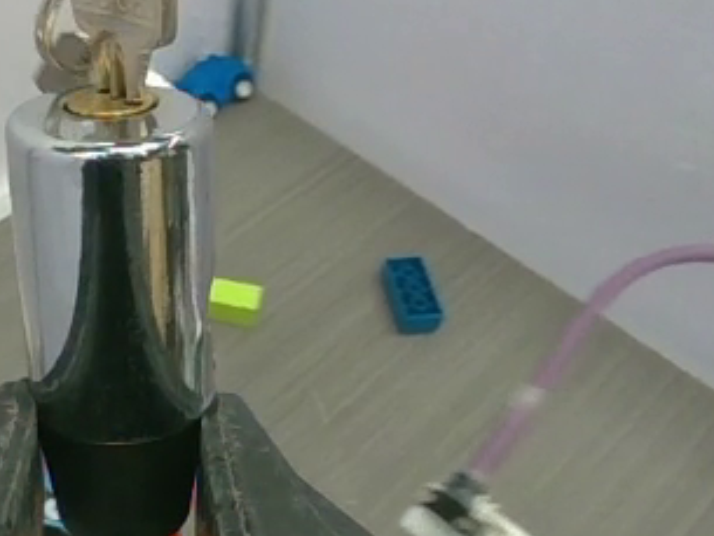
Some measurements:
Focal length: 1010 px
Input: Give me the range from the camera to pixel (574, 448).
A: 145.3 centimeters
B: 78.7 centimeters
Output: B: 78.7 centimeters
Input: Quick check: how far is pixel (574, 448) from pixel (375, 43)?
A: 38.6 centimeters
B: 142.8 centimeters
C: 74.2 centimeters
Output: A: 38.6 centimeters
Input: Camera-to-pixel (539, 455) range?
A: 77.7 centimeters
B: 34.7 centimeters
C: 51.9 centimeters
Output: A: 77.7 centimeters
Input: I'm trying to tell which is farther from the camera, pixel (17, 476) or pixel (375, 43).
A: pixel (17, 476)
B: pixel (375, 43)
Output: B: pixel (375, 43)
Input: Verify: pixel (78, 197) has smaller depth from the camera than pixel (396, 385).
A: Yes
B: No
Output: A: Yes
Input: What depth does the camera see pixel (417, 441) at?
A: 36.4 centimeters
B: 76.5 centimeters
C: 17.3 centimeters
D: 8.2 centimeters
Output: B: 76.5 centimeters
